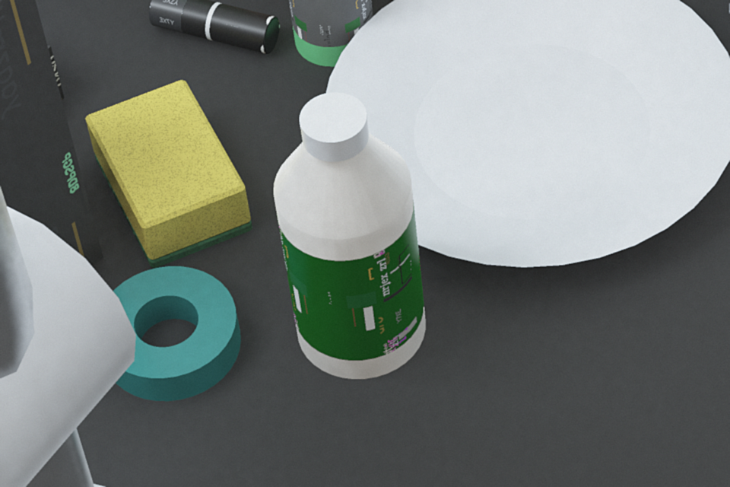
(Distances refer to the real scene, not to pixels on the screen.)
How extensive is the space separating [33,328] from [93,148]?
36.3 centimetres

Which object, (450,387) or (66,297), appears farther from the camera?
(450,387)

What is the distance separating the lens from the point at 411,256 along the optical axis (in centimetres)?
110.2

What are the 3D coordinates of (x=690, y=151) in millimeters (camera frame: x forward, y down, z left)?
(1202, -47, -166)

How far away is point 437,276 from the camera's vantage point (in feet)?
3.875

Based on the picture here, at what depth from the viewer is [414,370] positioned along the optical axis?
1.145m

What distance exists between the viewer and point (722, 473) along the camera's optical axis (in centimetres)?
109.3

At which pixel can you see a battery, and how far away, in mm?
(217, 23), 1282 mm

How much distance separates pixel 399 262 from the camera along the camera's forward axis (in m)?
1.092

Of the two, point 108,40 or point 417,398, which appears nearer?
point 417,398

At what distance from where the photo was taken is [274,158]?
1240 millimetres

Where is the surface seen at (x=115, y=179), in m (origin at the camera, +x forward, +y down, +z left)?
(1.198, -0.033, 0.127)

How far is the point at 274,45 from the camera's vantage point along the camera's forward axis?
50.84 inches

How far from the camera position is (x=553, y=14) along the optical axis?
4.188 feet

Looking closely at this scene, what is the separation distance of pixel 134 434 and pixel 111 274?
10.2cm

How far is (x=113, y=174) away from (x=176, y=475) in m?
0.171

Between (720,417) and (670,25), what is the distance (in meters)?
0.243

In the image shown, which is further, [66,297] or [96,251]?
[96,251]
